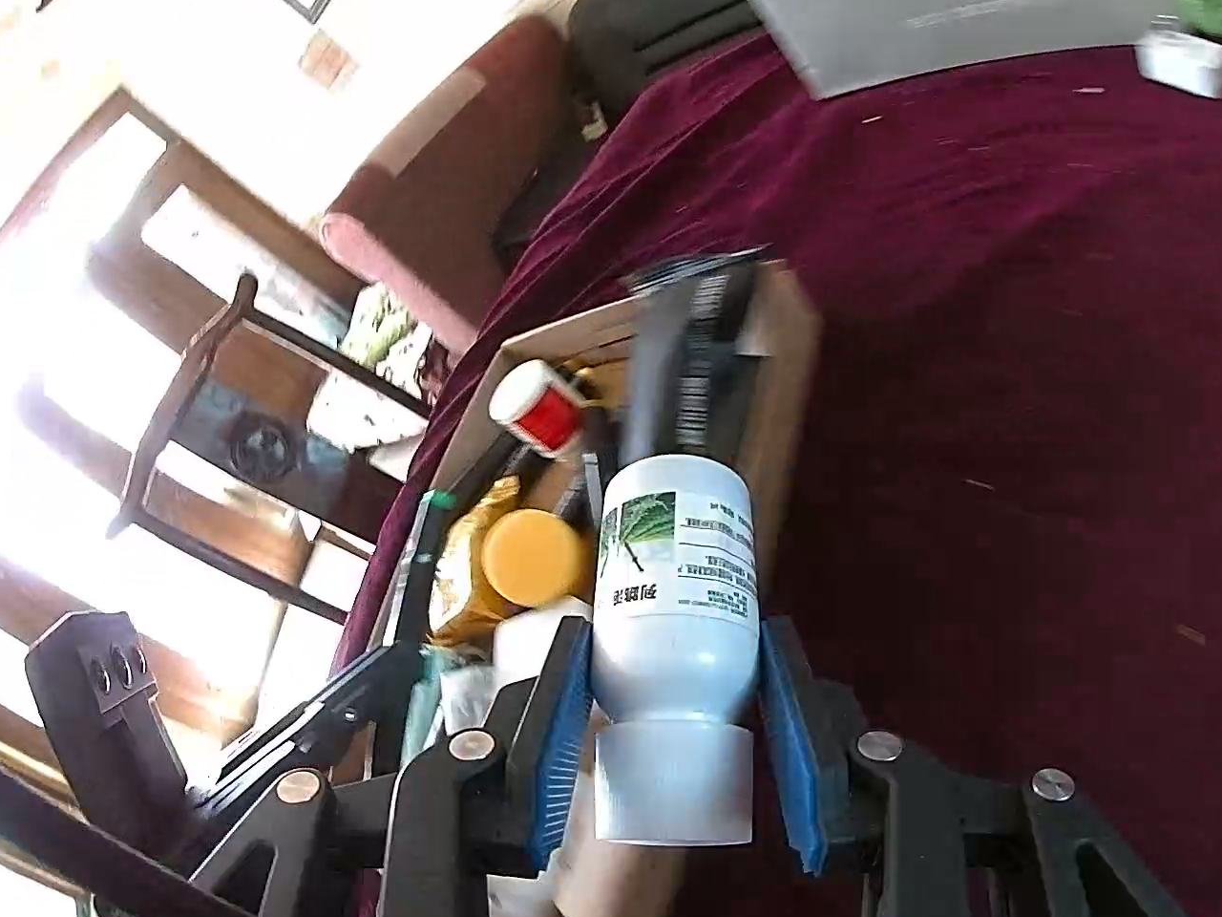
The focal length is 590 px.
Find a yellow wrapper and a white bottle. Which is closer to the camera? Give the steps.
Yellow wrapper: at (464, 604), depth ≈ 25.0 cm
White bottle: at (677, 586), depth ≈ 10.5 cm
Depths: 10.5 < 25.0
Closer: white bottle
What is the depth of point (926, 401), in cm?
20.2
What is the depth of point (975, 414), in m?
0.187
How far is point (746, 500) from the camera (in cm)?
12.7
